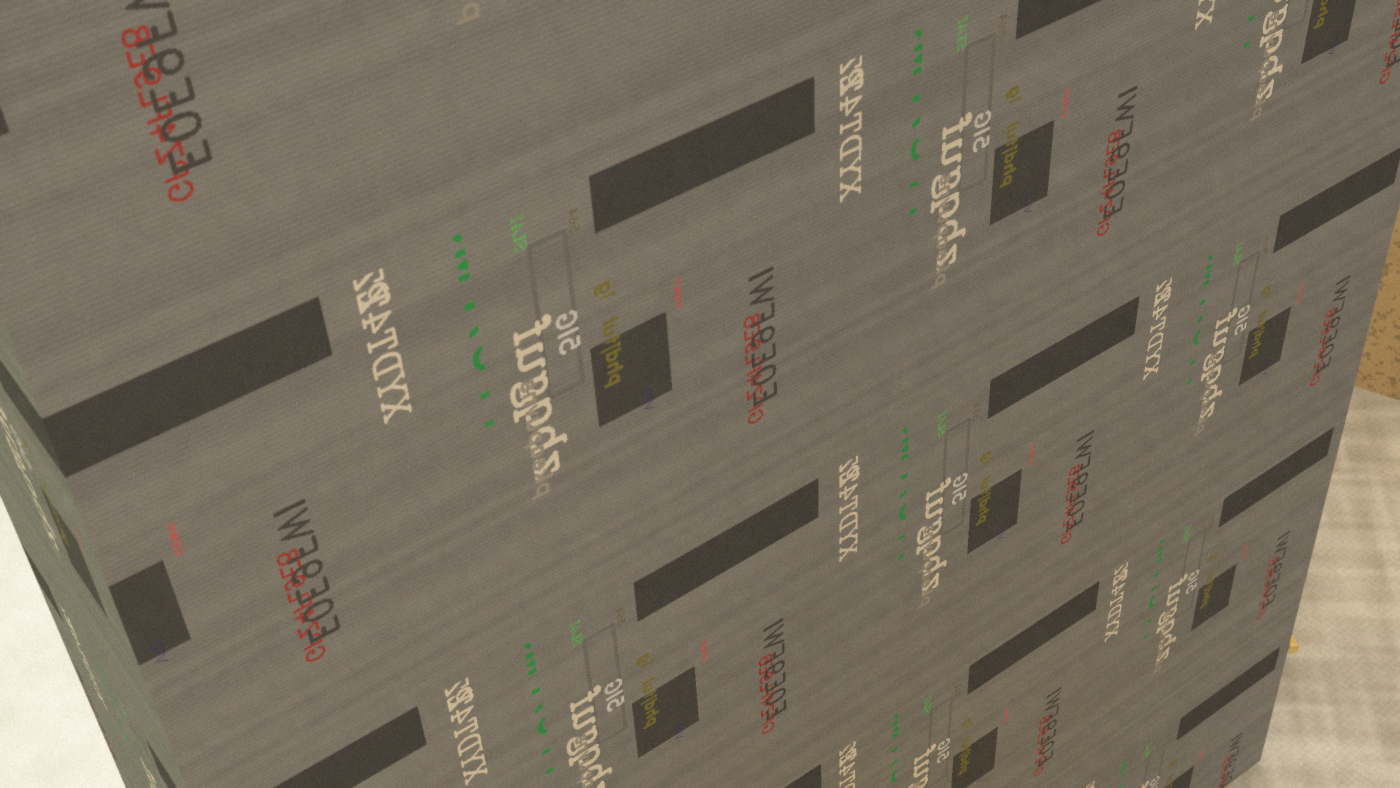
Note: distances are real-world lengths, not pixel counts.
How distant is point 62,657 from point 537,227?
49.69 inches

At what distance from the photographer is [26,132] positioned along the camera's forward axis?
140 millimetres

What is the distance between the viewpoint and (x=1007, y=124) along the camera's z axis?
0.708 feet

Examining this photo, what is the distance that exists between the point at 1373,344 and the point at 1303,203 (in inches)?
8.44

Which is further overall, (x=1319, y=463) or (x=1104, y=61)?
(x=1319, y=463)

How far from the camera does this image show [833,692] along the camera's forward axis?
0.854 ft

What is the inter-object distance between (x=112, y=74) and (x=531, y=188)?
0.04 m

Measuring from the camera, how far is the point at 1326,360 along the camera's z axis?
304 millimetres

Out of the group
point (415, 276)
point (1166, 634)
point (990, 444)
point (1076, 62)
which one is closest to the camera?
point (415, 276)

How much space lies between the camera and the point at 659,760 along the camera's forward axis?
24.2cm

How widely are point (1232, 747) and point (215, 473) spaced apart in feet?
0.87

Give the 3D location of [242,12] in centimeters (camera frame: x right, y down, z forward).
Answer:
(-3.8, -3.1, 14.6)

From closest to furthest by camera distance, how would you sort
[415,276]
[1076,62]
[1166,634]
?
1. [415,276]
2. [1076,62]
3. [1166,634]

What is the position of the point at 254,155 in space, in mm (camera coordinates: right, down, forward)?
(-39, -21, 154)

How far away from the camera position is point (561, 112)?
17.2 centimetres

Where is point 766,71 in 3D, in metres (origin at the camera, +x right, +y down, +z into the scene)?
(0.007, -0.034, 0.186)

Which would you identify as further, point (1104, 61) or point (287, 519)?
point (1104, 61)

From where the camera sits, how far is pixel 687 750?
0.24 metres

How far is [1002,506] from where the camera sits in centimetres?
26.2

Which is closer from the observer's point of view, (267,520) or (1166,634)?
(267,520)

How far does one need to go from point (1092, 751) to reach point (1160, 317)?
102 millimetres

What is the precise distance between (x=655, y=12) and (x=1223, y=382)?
147 mm

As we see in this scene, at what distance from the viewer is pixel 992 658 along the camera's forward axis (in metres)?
0.28
